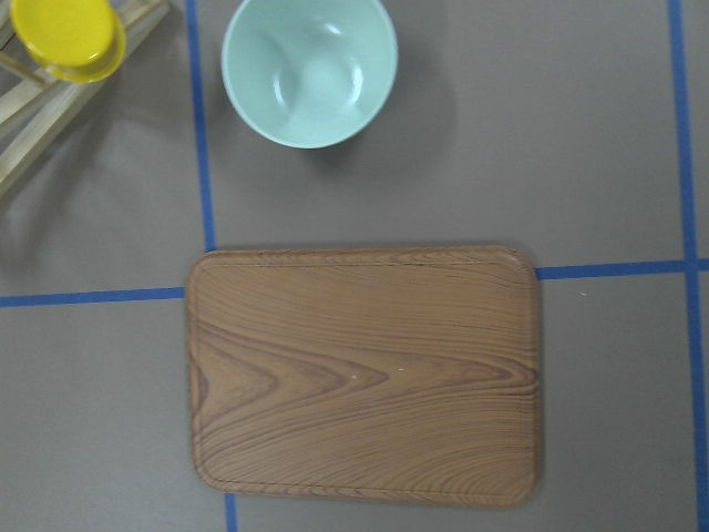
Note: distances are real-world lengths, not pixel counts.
(1) how far between the point at column 666, row 398 and the point at column 298, row 313
No need to be exact.
Solution: 12in
(2) depth from camera for the point at column 52, row 335
No need to be exact.
Solution: 19in
(3) Am I right that the point at column 37, row 292 is closer to the camera than the point at column 370, row 53, or not? Return a boolean.
Solution: false
(4) If I'm looking through this camera, how far away is the point at column 298, row 313? No need to be exact.
Solution: 18in
